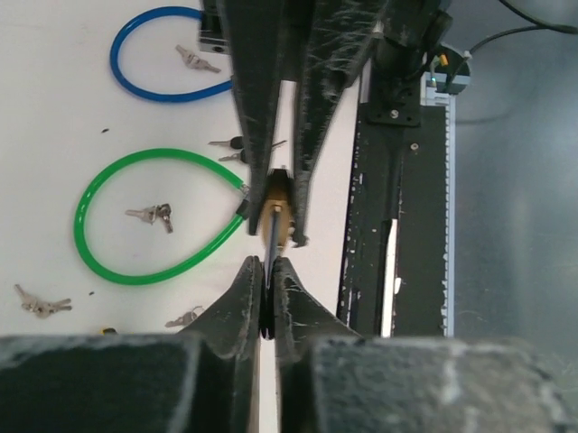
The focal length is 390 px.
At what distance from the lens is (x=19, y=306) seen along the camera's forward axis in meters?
0.465

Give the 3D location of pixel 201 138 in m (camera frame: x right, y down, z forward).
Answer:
(-0.122, -0.109, 0.537)

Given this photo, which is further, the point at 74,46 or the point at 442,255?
the point at 74,46

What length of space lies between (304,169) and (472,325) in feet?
1.246

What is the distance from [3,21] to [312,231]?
2.048 feet

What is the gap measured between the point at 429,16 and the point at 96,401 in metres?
0.497

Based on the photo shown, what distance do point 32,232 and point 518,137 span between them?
656 millimetres

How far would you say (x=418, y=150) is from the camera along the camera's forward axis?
0.520m

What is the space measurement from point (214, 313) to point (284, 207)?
8.1 cm

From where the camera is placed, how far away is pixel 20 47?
1.974 feet

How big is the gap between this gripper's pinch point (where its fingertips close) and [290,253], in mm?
333

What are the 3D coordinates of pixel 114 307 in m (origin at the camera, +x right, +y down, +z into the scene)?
(-0.214, 0.111, 0.463)

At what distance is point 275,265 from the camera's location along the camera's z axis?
13.3 cm

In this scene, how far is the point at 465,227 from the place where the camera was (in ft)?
1.590

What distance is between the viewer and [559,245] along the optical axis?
474mm

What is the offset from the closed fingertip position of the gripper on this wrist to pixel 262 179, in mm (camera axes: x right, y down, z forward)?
(-3, -34, 11)

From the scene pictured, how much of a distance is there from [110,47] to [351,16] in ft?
1.977

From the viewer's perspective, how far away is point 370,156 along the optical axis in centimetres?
52.0

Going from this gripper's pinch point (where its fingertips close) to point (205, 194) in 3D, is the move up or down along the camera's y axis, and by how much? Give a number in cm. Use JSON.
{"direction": "up", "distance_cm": 4.8}

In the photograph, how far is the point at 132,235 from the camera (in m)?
0.493

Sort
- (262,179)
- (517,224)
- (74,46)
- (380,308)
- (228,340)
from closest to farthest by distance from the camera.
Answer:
(228,340)
(262,179)
(380,308)
(517,224)
(74,46)

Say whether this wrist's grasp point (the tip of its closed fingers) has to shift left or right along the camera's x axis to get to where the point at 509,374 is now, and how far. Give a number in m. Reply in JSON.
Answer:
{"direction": "right", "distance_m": 0.026}

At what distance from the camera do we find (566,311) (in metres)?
0.449

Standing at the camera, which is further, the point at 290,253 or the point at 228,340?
the point at 290,253

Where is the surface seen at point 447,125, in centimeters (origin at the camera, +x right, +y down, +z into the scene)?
(21.3, -12.2, 53.1)

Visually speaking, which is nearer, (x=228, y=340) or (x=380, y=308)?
(x=228, y=340)

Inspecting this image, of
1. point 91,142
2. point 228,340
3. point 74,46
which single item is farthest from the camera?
point 74,46
